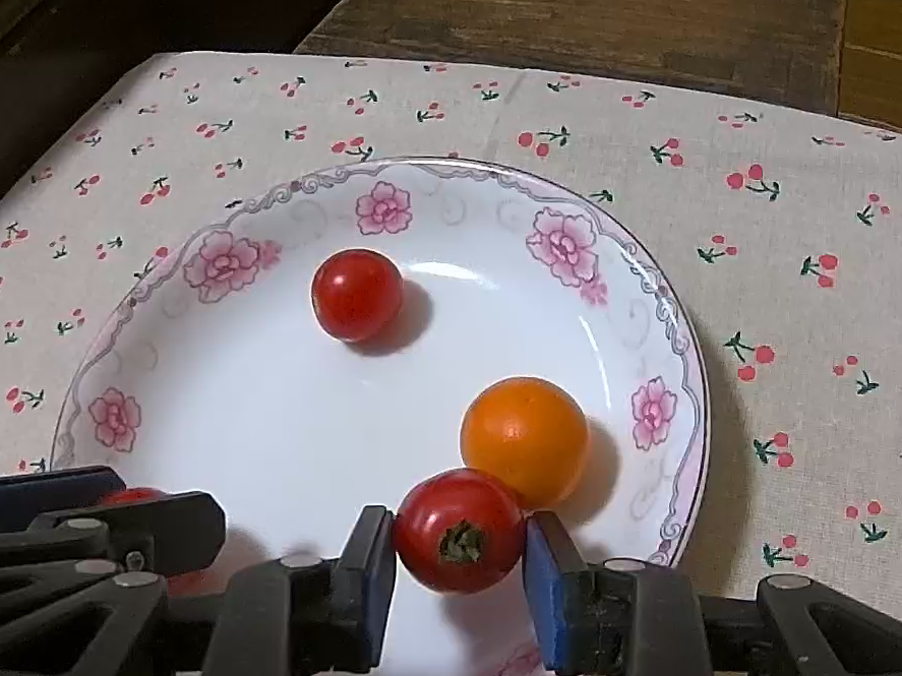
To put the loose tomato @ <356, 297> on the opposite side of the orange fruit @ <524, 441> in the camera's view, should it be moved left or right?
=> right
To pass between the orange fruit @ <524, 441> and the loose tomato @ <356, 297> without going around either, which side of the orange fruit @ <524, 441> should the fingers skim past, right or left?
=> left
